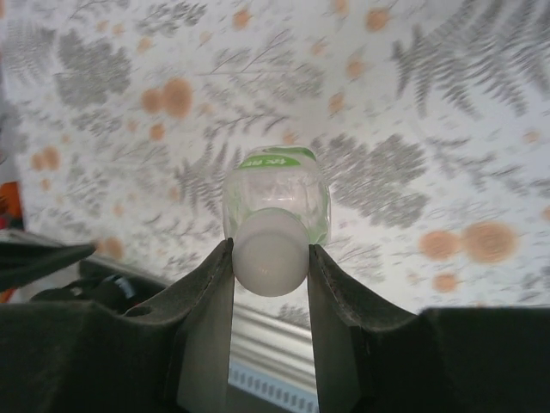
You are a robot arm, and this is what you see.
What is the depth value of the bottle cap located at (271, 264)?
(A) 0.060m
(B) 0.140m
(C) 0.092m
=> (B) 0.140m
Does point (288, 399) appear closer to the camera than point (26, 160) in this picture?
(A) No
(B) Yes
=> (B) Yes
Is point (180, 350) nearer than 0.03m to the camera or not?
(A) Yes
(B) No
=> (B) No
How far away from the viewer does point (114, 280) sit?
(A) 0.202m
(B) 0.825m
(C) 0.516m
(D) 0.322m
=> (C) 0.516m
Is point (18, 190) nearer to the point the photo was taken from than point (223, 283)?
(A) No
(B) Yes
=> (A) No
